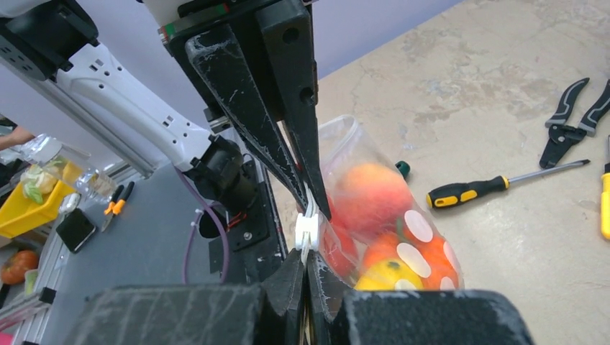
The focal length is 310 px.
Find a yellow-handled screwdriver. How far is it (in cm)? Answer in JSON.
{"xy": [454, 194], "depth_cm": 40.7}
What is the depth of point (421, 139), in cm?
52.0
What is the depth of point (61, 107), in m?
0.635
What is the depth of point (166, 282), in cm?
54.7
